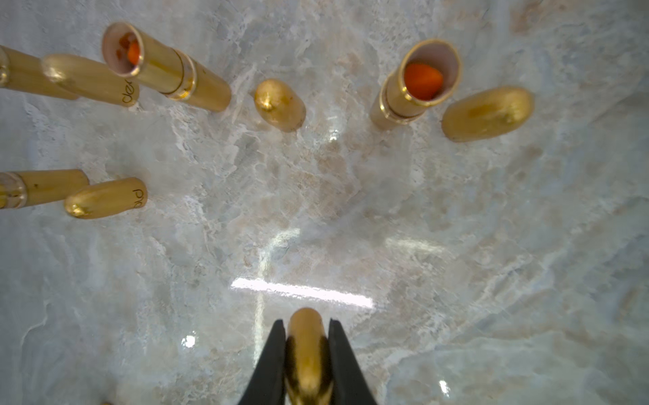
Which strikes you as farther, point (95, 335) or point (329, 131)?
point (95, 335)

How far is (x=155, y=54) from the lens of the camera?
8.1cm

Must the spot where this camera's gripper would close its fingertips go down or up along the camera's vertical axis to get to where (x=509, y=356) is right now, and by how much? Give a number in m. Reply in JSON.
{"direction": "down", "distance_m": 0.035}

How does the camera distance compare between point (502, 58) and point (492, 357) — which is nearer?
point (502, 58)

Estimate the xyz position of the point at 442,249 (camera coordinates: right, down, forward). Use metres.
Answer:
(0.076, 0.025, 0.131)

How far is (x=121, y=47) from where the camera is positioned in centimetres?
7.9

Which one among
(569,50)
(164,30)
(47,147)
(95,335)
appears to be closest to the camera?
(569,50)

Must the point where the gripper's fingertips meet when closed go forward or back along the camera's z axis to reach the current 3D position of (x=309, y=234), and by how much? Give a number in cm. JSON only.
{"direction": "forward", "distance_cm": 4.6}

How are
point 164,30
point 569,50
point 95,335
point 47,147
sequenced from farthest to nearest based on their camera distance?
point 95,335 → point 47,147 → point 164,30 → point 569,50

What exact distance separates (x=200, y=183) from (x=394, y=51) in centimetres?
13.2

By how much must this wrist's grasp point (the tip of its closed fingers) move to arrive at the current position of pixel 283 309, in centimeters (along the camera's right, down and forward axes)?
(-1.9, 1.7, 5.8)

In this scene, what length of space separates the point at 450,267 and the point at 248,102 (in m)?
0.147

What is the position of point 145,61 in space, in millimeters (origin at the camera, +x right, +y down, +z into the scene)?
(-57, -45, 78)

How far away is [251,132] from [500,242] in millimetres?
152

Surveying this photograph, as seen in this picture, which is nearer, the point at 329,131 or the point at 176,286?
the point at 329,131

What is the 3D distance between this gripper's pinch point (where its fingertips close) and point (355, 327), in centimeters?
6.5

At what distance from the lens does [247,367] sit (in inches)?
6.55

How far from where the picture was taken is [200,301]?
162 millimetres

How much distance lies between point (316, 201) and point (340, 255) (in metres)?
0.035

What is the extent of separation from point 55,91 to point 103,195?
0.227ft

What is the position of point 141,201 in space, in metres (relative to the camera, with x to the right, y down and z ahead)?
(-0.112, -0.001, 0.150)

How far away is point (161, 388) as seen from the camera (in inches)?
7.18

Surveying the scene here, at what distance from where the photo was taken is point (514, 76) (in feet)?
0.362

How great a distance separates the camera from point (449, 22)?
110 mm

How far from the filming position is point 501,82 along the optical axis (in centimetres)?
11.2

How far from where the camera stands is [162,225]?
155mm

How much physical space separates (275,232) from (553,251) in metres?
0.155
